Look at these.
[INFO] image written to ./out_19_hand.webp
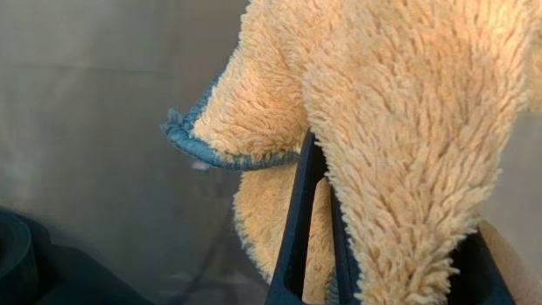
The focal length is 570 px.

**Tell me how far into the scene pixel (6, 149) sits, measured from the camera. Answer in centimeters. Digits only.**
52.3

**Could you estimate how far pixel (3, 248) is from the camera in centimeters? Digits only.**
49.5

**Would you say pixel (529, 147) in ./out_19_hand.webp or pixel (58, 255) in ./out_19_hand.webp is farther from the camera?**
pixel (58, 255) in ./out_19_hand.webp

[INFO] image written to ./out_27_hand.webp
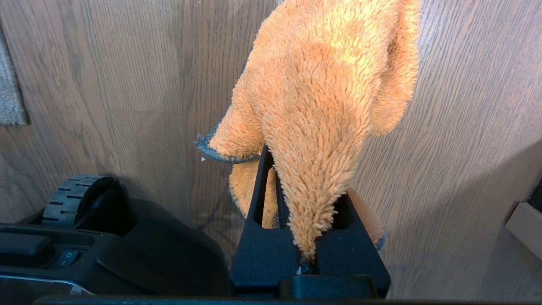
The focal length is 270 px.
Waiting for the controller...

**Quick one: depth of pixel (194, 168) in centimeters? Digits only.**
50.4

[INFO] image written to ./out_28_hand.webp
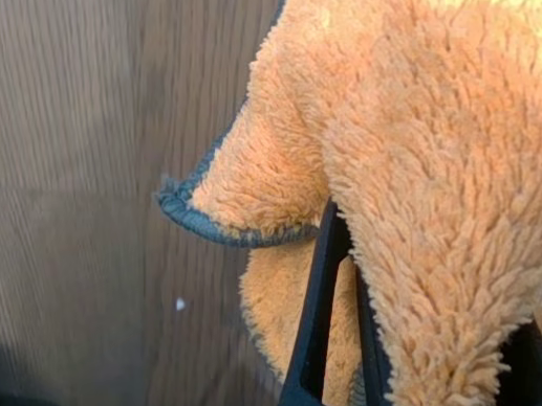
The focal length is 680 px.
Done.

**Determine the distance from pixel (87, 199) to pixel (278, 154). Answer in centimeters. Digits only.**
39.8

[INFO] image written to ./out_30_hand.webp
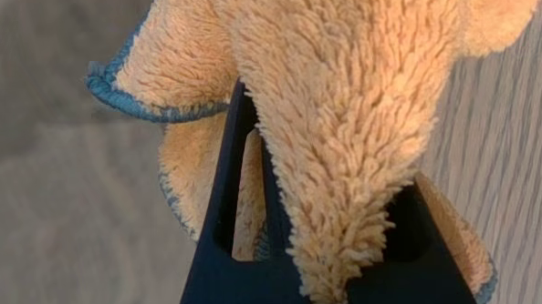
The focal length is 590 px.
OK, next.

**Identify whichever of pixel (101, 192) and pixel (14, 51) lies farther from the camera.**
pixel (101, 192)

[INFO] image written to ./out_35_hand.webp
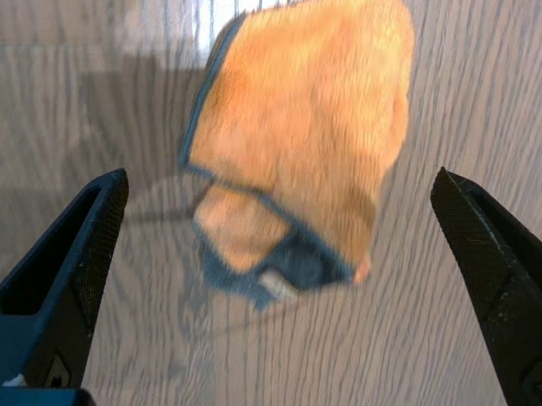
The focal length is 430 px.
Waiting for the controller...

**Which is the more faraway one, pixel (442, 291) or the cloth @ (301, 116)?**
pixel (442, 291)

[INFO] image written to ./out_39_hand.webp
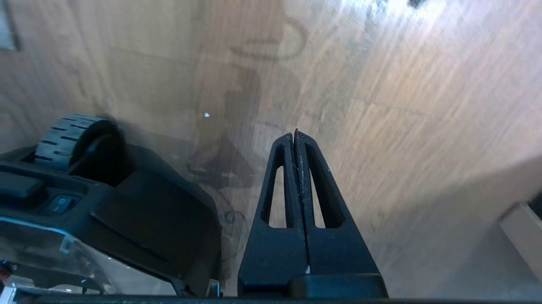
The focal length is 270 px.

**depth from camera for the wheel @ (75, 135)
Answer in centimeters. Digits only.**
40.1

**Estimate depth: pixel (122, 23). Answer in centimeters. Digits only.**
39.8

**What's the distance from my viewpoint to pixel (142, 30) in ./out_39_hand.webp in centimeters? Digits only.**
40.0

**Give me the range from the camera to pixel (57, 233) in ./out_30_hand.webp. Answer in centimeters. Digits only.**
26.5

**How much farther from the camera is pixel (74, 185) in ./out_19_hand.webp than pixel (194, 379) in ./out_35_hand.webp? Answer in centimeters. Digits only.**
22.2

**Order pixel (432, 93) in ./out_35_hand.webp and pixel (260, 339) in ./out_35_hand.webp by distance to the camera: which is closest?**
pixel (432, 93) in ./out_35_hand.webp

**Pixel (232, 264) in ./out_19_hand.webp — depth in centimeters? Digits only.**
54.7

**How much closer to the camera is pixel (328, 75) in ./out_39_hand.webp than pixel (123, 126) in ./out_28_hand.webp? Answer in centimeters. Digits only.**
7.7

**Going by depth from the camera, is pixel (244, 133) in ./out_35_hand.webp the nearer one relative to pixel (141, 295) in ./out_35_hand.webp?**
Yep

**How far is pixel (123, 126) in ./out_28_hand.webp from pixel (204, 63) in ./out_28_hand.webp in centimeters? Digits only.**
7.5

